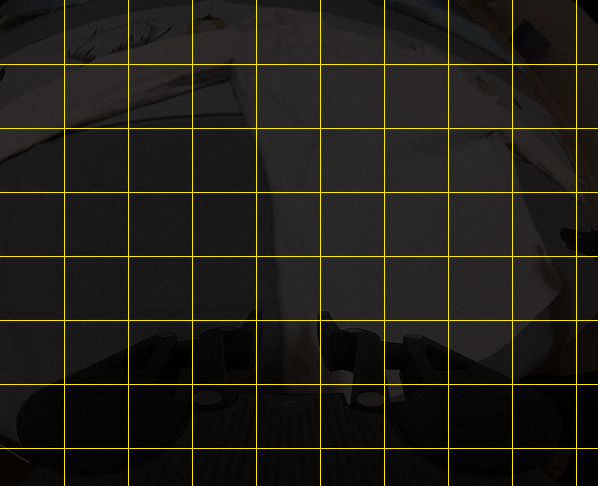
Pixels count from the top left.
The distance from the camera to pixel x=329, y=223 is 0.221 metres.
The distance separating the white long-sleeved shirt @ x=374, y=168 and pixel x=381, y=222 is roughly 0.054 metres.
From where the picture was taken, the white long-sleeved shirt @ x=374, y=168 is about 0.245 metres away.
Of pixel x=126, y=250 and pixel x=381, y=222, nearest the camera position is pixel x=126, y=250.
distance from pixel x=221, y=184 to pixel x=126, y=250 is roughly 0.091 metres
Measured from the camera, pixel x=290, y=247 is 0.209 metres away.
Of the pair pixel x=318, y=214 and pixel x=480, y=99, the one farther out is pixel x=480, y=99.
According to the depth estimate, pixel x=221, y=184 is 0.213 metres from the camera.
